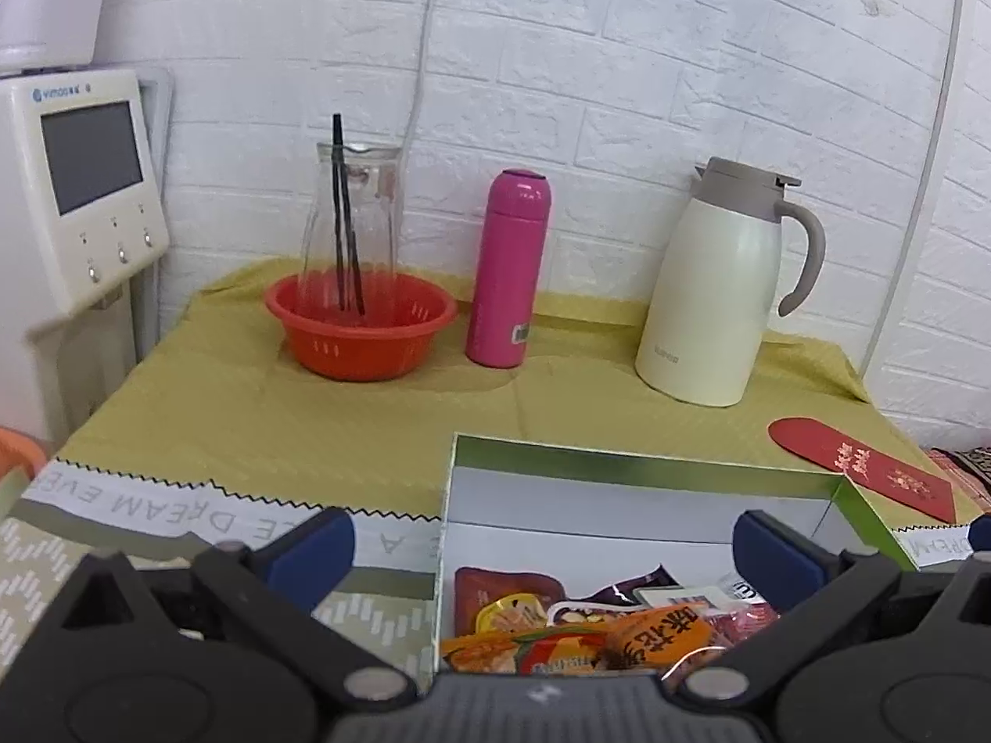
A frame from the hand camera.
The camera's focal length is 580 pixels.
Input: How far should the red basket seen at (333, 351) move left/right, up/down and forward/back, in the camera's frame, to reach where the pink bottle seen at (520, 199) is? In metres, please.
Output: right by 0.161 metres, up by 0.147 metres, forward by 0.057 metres
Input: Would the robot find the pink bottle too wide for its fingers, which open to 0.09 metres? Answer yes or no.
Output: no
